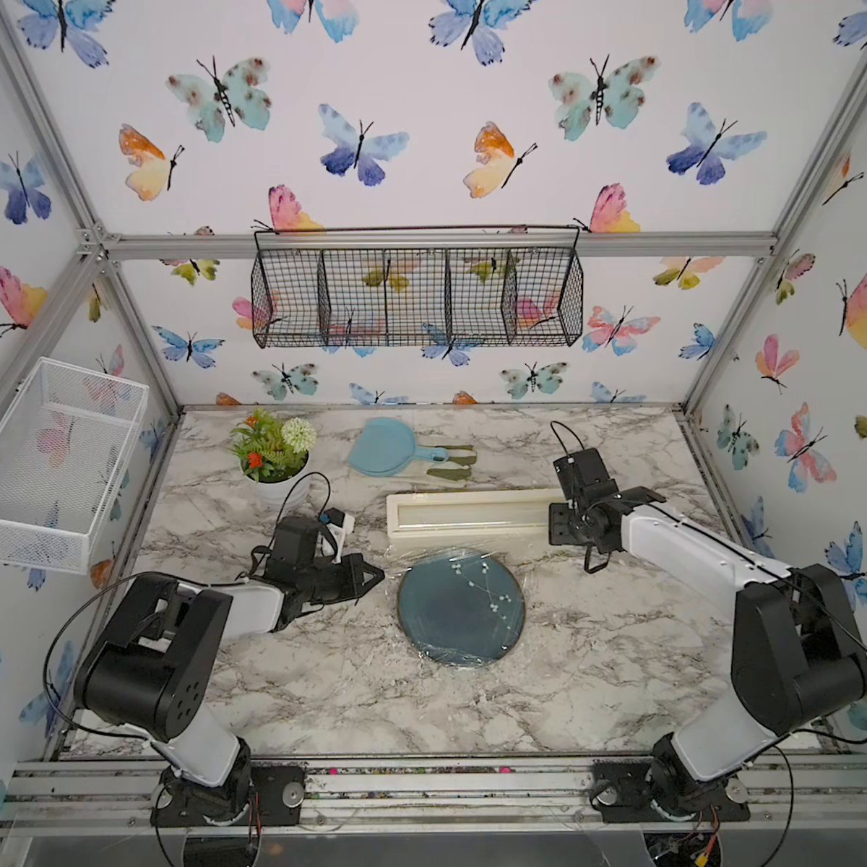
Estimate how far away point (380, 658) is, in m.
0.88
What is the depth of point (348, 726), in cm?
81.6
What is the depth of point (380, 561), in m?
0.99
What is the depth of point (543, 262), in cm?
95.7
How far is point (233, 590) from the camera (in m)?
0.60
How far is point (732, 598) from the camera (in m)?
0.51
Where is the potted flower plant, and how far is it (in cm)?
(274, 456), 90.4 cm
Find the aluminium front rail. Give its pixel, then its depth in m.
(855, 794), 0.762 m
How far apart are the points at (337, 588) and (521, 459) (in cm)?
51.0
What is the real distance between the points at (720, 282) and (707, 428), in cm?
34.2
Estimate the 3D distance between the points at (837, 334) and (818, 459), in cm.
20.0
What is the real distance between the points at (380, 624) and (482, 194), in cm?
74.0
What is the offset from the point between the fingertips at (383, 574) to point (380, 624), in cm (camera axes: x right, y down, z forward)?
-0.4, 8.3, -1.1
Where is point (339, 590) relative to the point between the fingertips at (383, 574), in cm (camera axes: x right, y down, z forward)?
-6.4, 0.6, -9.1
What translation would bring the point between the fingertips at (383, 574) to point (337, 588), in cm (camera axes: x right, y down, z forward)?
-6.6, 0.2, -9.6
